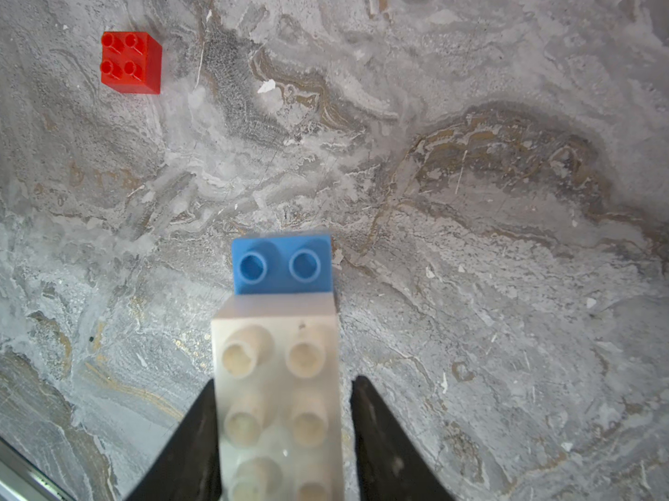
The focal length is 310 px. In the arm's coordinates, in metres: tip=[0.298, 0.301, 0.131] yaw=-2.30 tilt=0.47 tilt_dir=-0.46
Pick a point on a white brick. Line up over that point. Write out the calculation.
White brick: pixel (280, 394)
Where the gripper would land: (292, 397)
Error right in the picture ≈ -0.001 m
Error up in the picture ≈ 0.011 m
Picture right, in the arm's axes = (cos(yaw), sin(yaw)) = (cos(-2.30), sin(-2.30)) = (-0.666, -0.746)
Picture up, in the arm's axes = (-sin(yaw), cos(yaw)) = (0.746, -0.666)
Move = error right * picture right + error up * picture up = -0.001 * (-0.666, -0.746) + 0.011 * (0.746, -0.666) = (0.009, -0.007) m
New position = tip + move = (0.298, 0.301) + (0.009, -0.007) = (0.307, 0.294) m
Distance to move = sqrt(0.009^2 + (-0.007)^2) = 0.011 m
Lined up before the move (within 0.02 m)? 0.011 < 0.02, so yes
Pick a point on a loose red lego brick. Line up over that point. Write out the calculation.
Loose red lego brick: pixel (130, 63)
Where the gripper would land: (292, 397)
Error right in the picture ≈ -0.119 m
Error up in the picture ≈ 0.144 m
Picture right, in the arm's axes = (cos(yaw), sin(yaw)) = (cos(-2.30), sin(-2.30)) = (-0.666, -0.746)
Picture up, in the arm's axes = (-sin(yaw), cos(yaw)) = (0.746, -0.666)
Move = error right * picture right + error up * picture up = -0.119 * (-0.666, -0.746) + 0.144 * (0.746, -0.666) = (0.187, -0.007) m
New position = tip + move = (0.298, 0.301) + (0.187, -0.007) = (0.485, 0.294) m
Distance to move = sqrt(0.187^2 + (-0.007)^2) = 0.187 m
Lined up before the move (within 0.02 m)? 0.187 >= 0.02, so no
